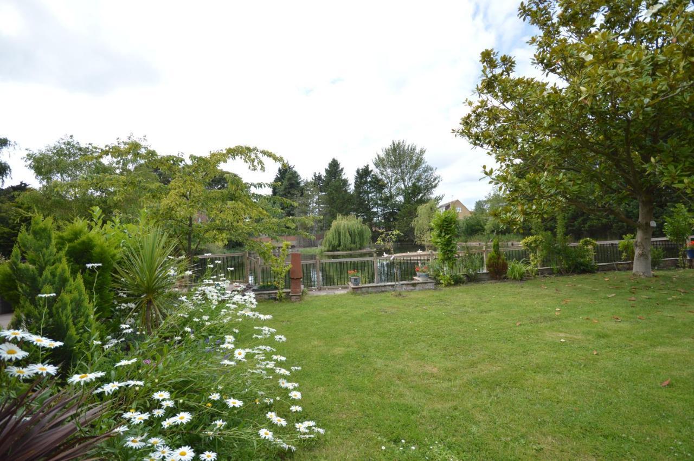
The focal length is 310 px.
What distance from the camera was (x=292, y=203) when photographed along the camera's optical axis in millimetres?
9516

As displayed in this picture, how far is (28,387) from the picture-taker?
165 centimetres

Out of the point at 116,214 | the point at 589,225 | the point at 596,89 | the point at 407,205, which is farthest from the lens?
the point at 407,205

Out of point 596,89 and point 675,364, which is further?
point 596,89

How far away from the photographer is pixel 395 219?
142 feet

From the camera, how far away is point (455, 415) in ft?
9.40

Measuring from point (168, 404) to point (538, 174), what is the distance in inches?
327

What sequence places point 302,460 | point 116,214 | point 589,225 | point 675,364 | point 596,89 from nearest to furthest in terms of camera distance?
1. point 302,460
2. point 675,364
3. point 596,89
4. point 116,214
5. point 589,225

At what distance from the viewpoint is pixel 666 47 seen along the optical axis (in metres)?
4.46

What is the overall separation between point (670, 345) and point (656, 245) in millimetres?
12464

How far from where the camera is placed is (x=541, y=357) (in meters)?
4.09

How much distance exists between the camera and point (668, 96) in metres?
3.89

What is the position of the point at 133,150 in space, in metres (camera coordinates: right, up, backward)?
(-5.05, 1.89, -7.31)

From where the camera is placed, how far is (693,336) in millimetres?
4617

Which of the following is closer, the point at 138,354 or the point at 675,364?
the point at 138,354

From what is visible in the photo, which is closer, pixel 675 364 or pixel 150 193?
pixel 675 364

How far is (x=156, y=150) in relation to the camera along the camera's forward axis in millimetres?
7266

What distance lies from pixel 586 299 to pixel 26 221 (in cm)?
2359

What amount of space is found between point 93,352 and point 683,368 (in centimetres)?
615

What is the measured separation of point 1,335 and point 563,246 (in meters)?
13.0

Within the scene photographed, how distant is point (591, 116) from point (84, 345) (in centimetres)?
935

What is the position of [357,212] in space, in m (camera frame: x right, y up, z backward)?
(1.44, 2.65, -44.44)

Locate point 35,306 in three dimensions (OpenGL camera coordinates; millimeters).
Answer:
(-2522, -619, -2502)
